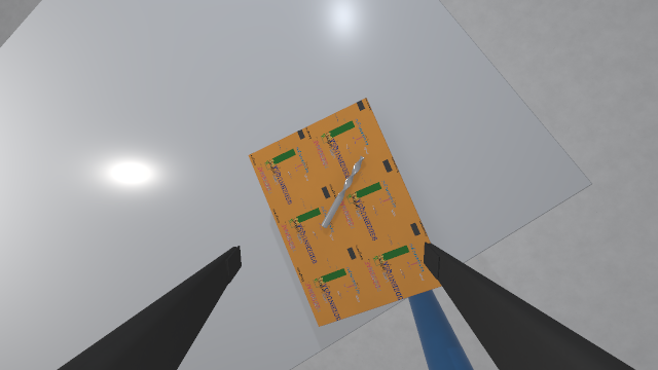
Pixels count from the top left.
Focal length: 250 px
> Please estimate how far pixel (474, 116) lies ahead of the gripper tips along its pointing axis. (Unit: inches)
About 10.2 in
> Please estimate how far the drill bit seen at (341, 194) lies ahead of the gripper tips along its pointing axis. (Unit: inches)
About 7.0 in
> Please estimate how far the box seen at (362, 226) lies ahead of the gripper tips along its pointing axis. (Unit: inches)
About 6.8 in
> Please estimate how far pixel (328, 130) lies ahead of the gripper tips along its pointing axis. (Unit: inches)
About 7.8 in
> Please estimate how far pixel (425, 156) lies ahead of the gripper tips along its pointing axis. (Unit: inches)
About 10.4 in
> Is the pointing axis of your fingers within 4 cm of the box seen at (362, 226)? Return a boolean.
False
